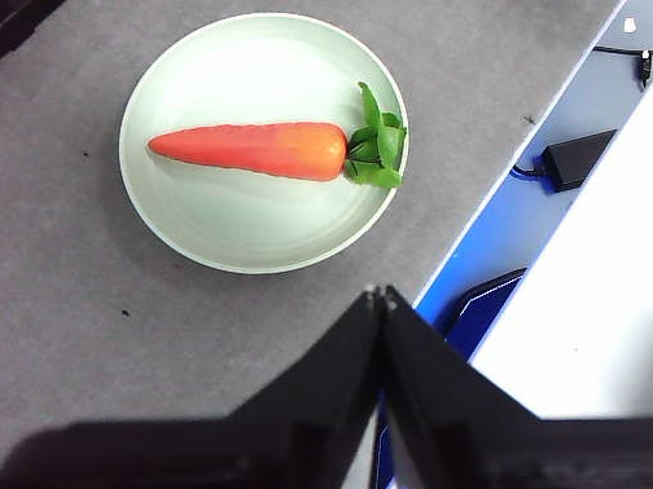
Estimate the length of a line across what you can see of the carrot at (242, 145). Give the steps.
Physical span ~ 13.5 cm
Edge pixels: (152, 138), (345, 153)
Apparent span = sqrt((345 - 152)**2 + (153 - 138)**2) = 194 px
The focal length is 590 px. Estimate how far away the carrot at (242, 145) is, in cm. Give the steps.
Depth = focal length * physical span / apparent span = 590 * 13.5 / 194 = 41.1 cm
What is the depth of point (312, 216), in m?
0.418
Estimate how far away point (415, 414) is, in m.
0.083
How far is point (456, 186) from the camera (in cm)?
43.7
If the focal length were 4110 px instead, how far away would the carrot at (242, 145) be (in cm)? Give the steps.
Depth = focal length * physical span / apparent span = 4110 * 13.5 / 194 = 286.0 cm
